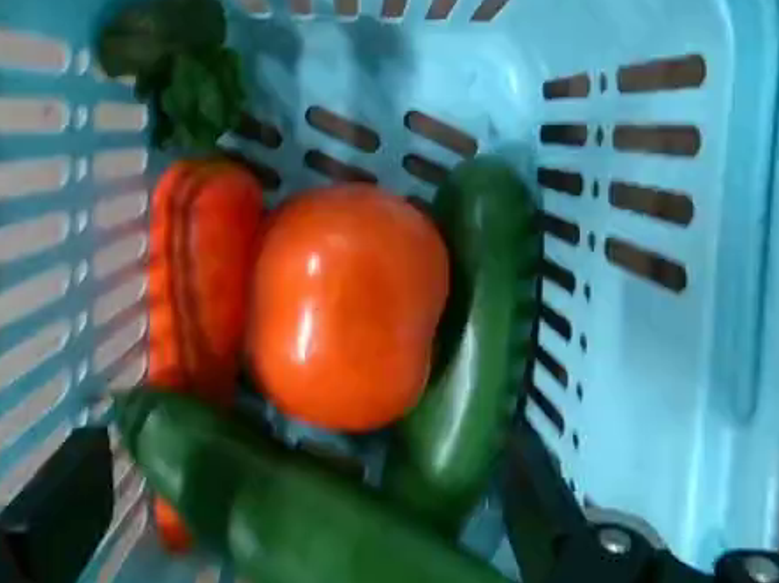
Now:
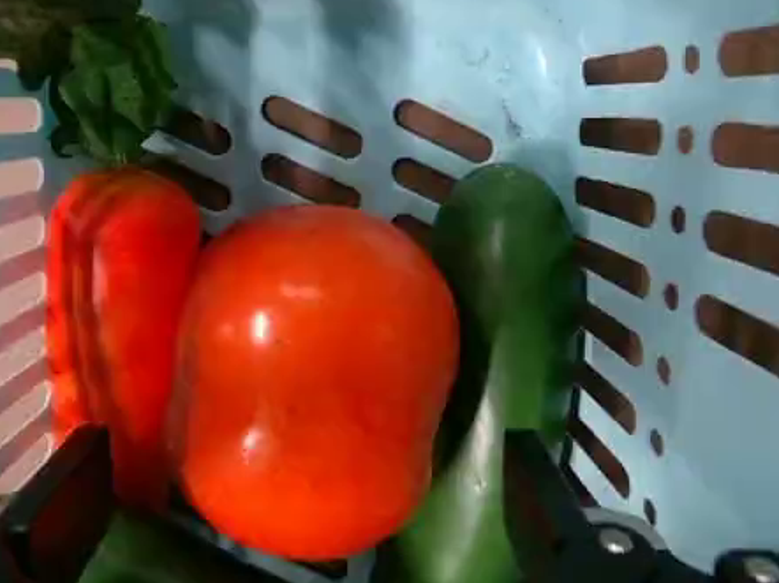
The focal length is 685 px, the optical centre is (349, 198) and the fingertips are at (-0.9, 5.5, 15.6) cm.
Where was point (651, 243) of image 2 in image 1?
[580, 207]
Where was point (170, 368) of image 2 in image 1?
[240, 301]
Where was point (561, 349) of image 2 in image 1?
[524, 290]
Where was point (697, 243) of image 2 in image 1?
[605, 203]
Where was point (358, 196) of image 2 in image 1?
[376, 181]
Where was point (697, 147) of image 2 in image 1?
[605, 140]
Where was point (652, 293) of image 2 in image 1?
[581, 241]
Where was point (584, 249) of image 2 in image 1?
[541, 217]
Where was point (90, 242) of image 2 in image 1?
[187, 209]
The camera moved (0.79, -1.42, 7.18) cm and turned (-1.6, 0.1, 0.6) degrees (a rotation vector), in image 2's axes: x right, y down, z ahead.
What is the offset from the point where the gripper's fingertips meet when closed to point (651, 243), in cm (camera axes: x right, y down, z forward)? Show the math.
In image 1: (580, 207)
Lens distortion: small
Without the rotation = (580, 207) rotated by (1.6, -0.1, -0.6) degrees = (579, 185)
Parallax in x = 579 - 651 = -72 px
Pixels from centre = 579 - 349 = 230 px
Depth = (focal length * move right - pixels from centre * move ahead) / parallax = (685 * 0.79 - 230 * 7.18) / (-72) = (541.15 - 1651.4) / (-72) = -1110.25 / (-72) = 15.4 cm
Right of the camera = (x - centre x) * depth / focal length = (651 - 349) * 15.4 / 685 = 6.8 cm
Down from the camera = (y - centre y) * depth / focal length = (243 - 198) * 15.4 / 685 = 1.0 cm
From the fingertips = (right, down, depth) - fingertips = (6.8, 1.0, 15.4) - (-0.9, 5.5, 15.6) = (7.7, -4.5, -0.2) cm
Would closing now pinch that exact spot? no
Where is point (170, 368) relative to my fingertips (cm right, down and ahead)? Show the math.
In image 1: (240, 301)
Lens distortion: small
Without the rotation = (240, 301) rotated by (1.6, -0.1, -0.6) degrees = (240, 283)
Parallax in y = 283 - 368 = -85 px
Pixels from centre = 283 - 198 = 85 px
Depth = (focal length * move down - pixels from centre * move ahead) / parallax = (685 * (-1.42) - 85 * 7.18) / (-85) = (-972.7 - 610.3) / (-85) = -1583 / (-85) = 18.6 cm
Right of the camera = (x - centre x) * depth / focal length = (170 - 349) * 18.6 / 685 = -4.9 cm
Down from the camera = (y - centre y) * depth / focal length = (368 - 198) * 18.6 / 685 = 4.6 cm
From the fingertips = (right, down, depth) - fingertips = (-4.9, 4.6, 18.6) - (-0.9, 5.5, 15.6) = (-4.0, -0.9, 3.0) cm
Would closing now pinch that exact spot? no
